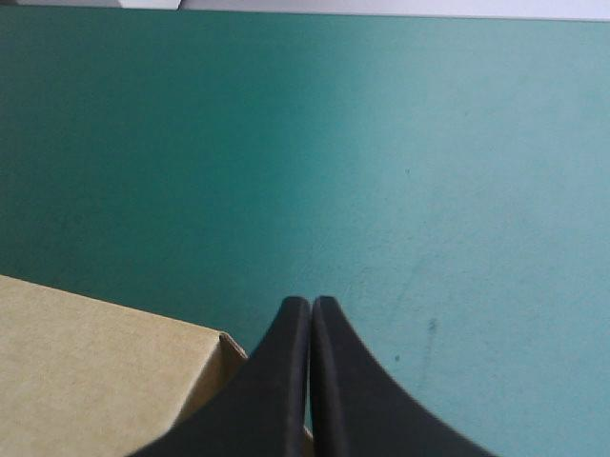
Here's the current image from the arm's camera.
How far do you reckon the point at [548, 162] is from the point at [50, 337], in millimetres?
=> ~403 mm.
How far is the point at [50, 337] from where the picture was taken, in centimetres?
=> ~20.7 cm.
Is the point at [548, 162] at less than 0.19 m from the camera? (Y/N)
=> N.
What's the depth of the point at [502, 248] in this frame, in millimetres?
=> ~390 mm.
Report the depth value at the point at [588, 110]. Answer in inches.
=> ~17.4 in.
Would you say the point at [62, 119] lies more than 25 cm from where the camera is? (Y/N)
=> Y.
